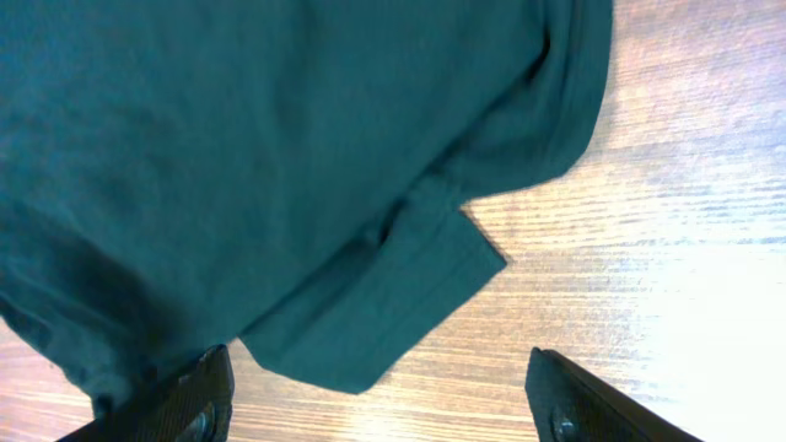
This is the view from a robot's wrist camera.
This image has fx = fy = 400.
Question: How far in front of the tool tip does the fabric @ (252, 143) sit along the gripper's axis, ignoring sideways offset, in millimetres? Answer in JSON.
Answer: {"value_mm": 186}

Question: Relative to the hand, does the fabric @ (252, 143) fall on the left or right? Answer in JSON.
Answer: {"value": "left"}

